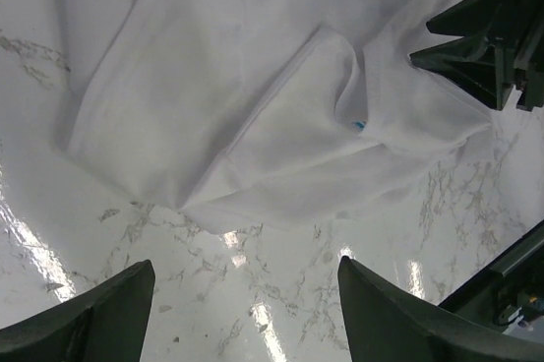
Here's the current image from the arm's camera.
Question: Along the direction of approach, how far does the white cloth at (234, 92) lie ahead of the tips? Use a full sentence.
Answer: For the fingertips to be even with the white cloth at (234, 92), the arm must advance 17.8 cm.

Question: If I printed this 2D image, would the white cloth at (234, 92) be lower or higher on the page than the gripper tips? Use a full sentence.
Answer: In the 2D image, the white cloth at (234, 92) appears higher than the gripper tips.

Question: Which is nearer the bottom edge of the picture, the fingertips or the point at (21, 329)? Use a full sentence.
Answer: The point at (21, 329) is closer to the bottom edge than the fingertips.

